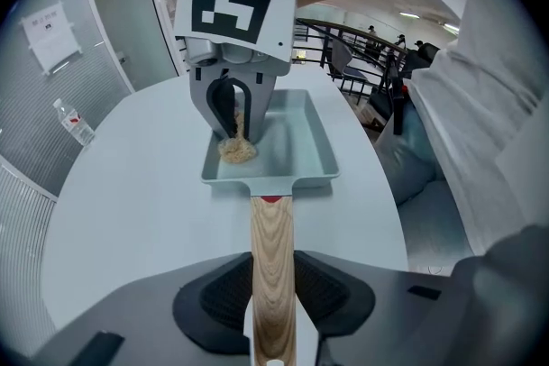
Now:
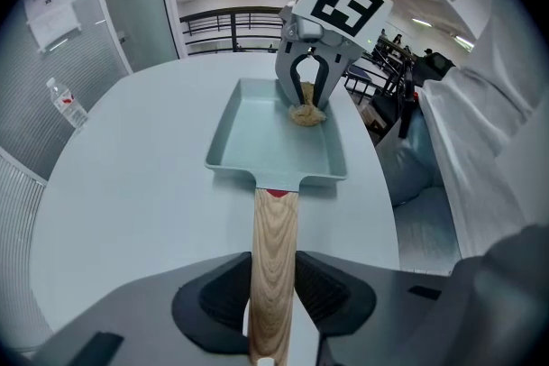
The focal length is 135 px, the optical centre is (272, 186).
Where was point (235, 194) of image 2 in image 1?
[231, 204]
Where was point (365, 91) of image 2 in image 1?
[362, 91]
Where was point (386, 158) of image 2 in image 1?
[385, 155]
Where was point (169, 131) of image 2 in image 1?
[169, 150]
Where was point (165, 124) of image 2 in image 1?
[165, 144]
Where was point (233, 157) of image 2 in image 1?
[228, 170]
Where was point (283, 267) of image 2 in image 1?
moved
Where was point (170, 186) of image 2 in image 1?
[172, 201]
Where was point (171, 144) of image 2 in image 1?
[171, 162]
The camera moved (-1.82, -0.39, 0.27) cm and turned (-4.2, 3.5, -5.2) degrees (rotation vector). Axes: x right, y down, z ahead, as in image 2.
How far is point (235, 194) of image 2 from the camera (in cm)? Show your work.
In image 1: (231, 204)
Lens distortion: small
With the camera's turn undone = (231, 204) rotated by (4.2, -3.5, 5.2) degrees = (221, 190)
Disparity in x = 221 − 235 = -14 px
Pixels from centre = 221 − 272 = -51 px
Depth = (focal length × move right − pixels from centre × move ahead) / disparity = (135 × (-1.82) − (-51) × 0.27) / (-14) = (-245.7 − (-13.77)) / (-14) = -231.93 / (-14) = 16.6 cm
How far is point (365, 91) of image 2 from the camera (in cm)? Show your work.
In image 1: (362, 91)
Lens distortion: too large to triangulate
Depth by eye ≈ 138.3 cm
